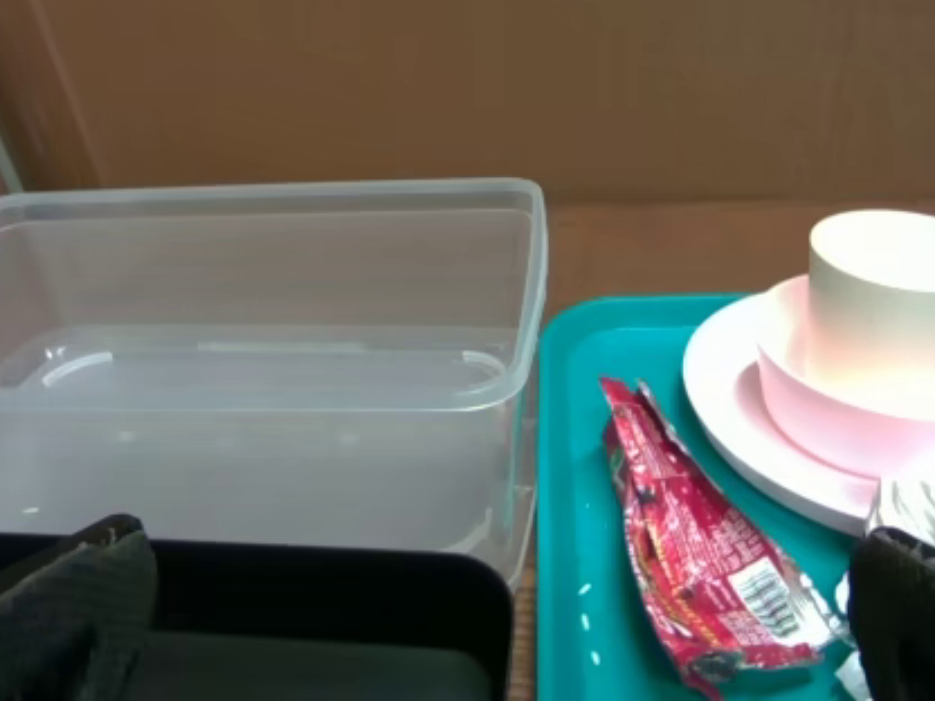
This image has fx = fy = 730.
**Question:** From the camera's view, would pushing the red snack wrapper on its left side make it slide toward the white cup?
[A] yes [B] no
**Answer:** [A]

**Question:** Which direction in the camera image, left or right, would you advise sending the gripper so it ends up nearer the red snack wrapper?
[A] right [B] left
**Answer:** [A]

**Question:** If this photo were rotated 90 degrees clockwise, would the teal tray at (621, 338) end up nearer the top or bottom?
[A] bottom [B] top
**Answer:** [A]

**Question:** Which side of the white cup do I put my fingers on to slide it farther from the gripper, left or right, in the camera view?
[A] left [B] right
**Answer:** [A]

**Question:** After turning the picture upside down, would the white cup end up nearer the bottom edge than the red snack wrapper?
[A] no [B] yes
**Answer:** [B]

